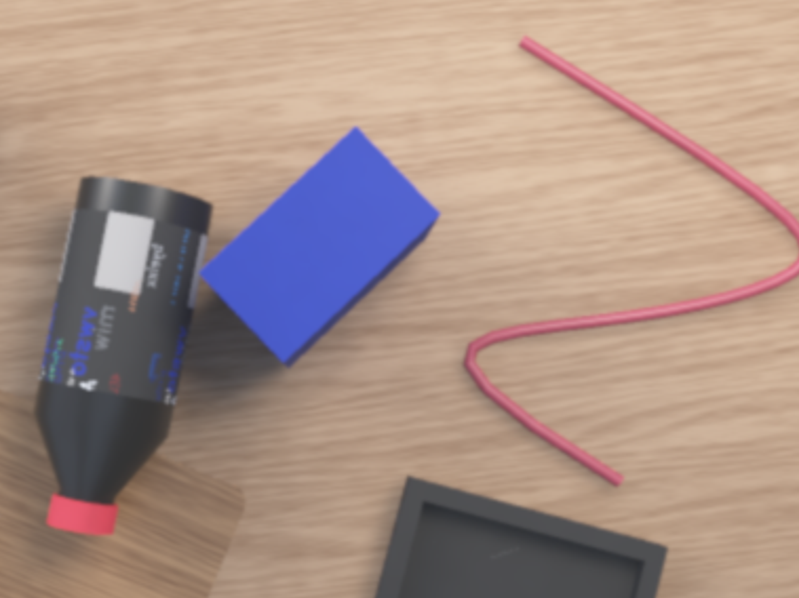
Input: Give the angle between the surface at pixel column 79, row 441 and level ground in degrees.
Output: 32
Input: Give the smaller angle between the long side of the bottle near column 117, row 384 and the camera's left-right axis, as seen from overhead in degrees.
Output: 80
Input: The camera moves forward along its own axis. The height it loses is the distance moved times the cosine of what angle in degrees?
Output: 6
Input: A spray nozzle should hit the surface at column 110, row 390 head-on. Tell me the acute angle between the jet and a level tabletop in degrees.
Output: 79
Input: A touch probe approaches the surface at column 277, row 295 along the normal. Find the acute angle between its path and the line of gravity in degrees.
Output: 0
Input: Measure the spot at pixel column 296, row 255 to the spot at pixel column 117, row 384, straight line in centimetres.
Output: 10
